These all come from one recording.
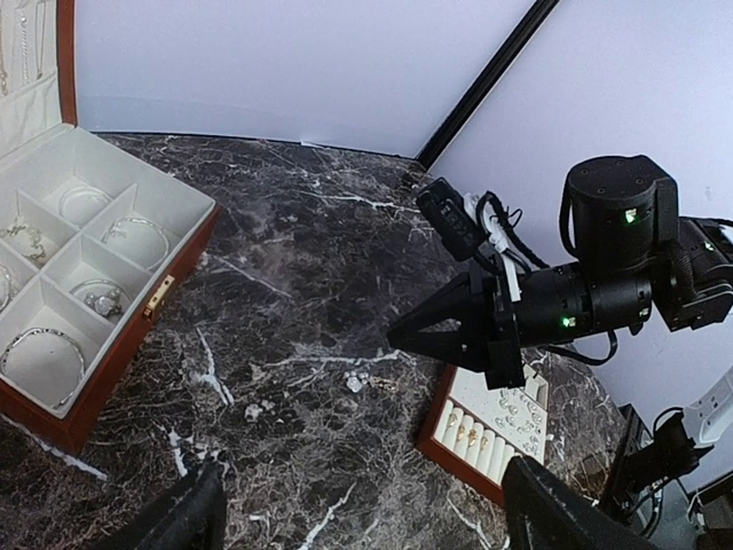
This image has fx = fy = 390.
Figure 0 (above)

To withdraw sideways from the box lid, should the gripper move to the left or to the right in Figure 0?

right

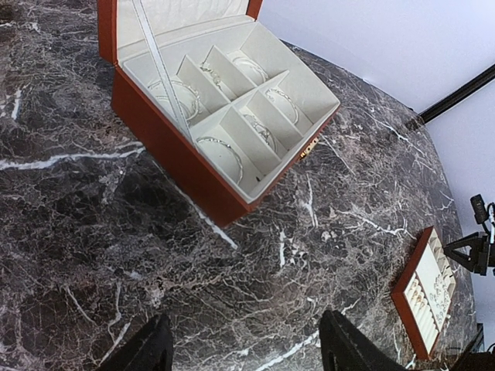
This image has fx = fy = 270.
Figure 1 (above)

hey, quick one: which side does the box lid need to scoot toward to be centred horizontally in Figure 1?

right

